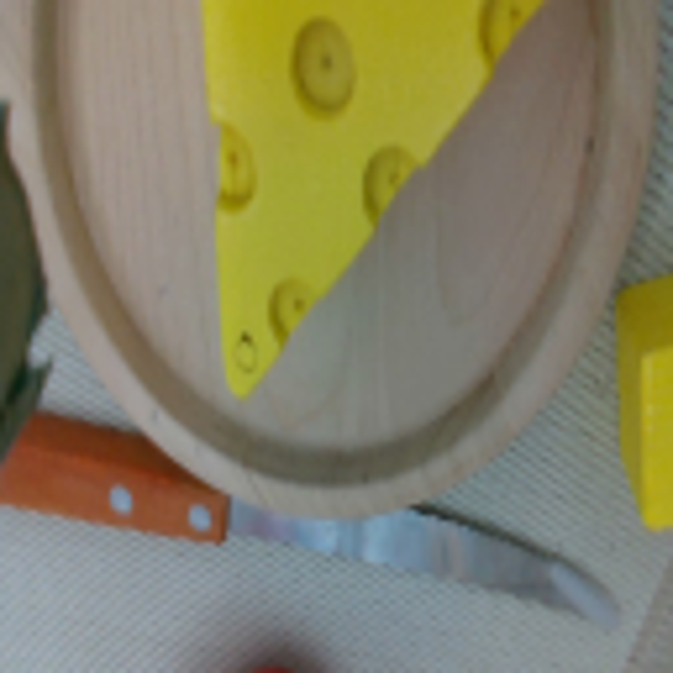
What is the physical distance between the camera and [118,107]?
0.416 ft

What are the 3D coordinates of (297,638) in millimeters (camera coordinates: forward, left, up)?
(177, 11, -61)

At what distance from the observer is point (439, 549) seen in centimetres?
16.1

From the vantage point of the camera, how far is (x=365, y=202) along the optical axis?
99mm

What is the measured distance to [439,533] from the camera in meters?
0.160

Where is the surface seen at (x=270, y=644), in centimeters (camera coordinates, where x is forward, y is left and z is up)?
(17.8, 1.8, -6.2)

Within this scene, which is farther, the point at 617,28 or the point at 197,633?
the point at 197,633

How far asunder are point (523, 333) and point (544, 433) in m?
0.025

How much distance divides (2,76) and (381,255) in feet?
0.255

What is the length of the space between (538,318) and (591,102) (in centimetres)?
3.3

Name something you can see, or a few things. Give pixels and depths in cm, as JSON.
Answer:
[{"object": "cheese wedge", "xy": [323, 165], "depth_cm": 9.7}, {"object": "plate", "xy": [502, 370], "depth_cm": 13.9}]

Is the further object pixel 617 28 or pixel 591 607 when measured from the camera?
pixel 591 607

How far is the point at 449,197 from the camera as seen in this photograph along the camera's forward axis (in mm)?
130

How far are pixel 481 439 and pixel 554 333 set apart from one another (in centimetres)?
2.3

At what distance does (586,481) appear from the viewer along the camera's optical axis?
154 mm

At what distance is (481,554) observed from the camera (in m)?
0.162

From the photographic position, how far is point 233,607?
17.5 cm
